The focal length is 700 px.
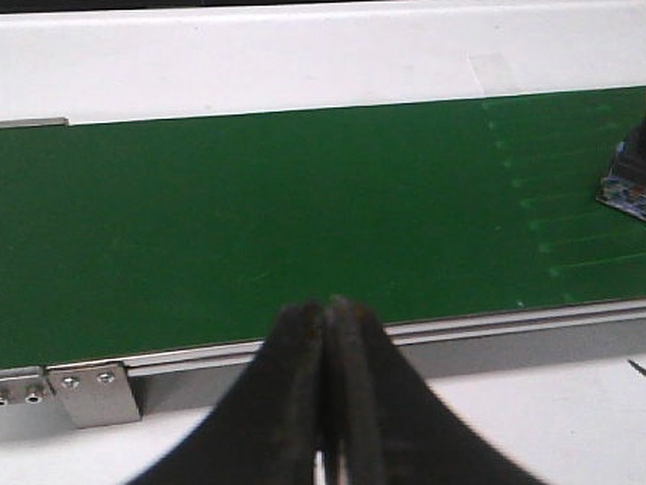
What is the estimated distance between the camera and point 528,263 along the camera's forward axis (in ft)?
1.204

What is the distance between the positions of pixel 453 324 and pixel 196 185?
0.155m

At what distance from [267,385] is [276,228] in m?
0.286

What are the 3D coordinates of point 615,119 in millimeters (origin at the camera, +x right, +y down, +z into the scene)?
(179, -76, 431)

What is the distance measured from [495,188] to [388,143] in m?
0.066

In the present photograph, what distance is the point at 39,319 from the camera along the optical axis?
334mm

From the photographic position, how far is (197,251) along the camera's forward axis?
1.184ft

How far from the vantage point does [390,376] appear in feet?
0.285

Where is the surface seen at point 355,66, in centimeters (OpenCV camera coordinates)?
(2.5, -13.8, 54.6)

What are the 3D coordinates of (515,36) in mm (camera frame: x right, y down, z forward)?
(159, -170, 575)

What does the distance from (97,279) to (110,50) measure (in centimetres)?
25.7

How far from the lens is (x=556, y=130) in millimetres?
423

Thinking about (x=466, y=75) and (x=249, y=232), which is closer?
(x=249, y=232)

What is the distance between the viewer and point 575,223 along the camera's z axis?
0.383m

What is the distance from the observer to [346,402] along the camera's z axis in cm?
8.5

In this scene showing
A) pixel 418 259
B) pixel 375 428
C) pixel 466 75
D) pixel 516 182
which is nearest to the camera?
pixel 375 428

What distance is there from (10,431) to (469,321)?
24.2 cm

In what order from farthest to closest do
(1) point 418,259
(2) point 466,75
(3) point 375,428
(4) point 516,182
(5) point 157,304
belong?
1. (2) point 466,75
2. (4) point 516,182
3. (1) point 418,259
4. (5) point 157,304
5. (3) point 375,428

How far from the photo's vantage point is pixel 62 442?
1.230ft

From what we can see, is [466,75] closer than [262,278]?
No

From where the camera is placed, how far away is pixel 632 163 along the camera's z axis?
0.366 m

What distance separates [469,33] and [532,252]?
27.0cm

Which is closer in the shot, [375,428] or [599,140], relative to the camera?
[375,428]
